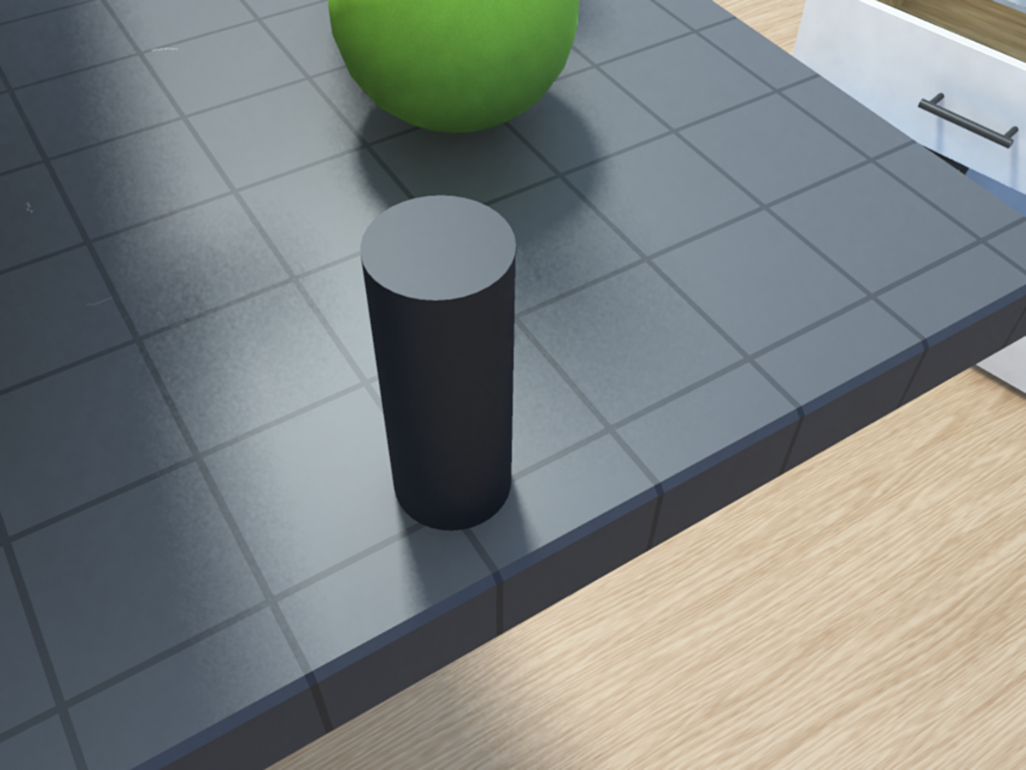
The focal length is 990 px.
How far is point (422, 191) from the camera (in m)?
0.304
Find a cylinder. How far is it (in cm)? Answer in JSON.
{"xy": [444, 354], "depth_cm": 18.0}
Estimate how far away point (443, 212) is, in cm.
18.4
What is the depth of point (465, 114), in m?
0.295
